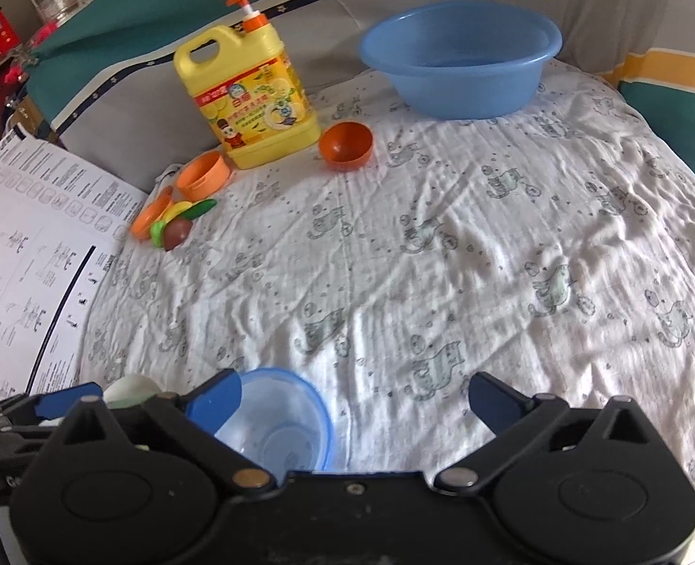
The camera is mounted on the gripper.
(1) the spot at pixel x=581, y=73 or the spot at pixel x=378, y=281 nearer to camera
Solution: Pretty sure it's the spot at pixel x=378, y=281.
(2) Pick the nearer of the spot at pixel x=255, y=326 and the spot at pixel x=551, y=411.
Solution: Pretty sure it's the spot at pixel x=551, y=411.
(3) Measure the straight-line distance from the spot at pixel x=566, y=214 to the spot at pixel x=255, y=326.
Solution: Estimated: 29.9 centimeters.
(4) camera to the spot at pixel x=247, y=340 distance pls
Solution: Roughly 30.9 centimeters from the viewpoint.
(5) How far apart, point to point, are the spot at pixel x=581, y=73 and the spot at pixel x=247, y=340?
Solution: Just about 59.1 centimeters.
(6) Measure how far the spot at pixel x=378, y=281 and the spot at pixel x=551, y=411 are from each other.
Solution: The distance is about 22.8 centimeters.
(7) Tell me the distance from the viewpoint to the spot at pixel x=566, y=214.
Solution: Estimated at 26.4 centimeters.
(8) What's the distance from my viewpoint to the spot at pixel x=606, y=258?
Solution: Depth: 22.2 centimeters.
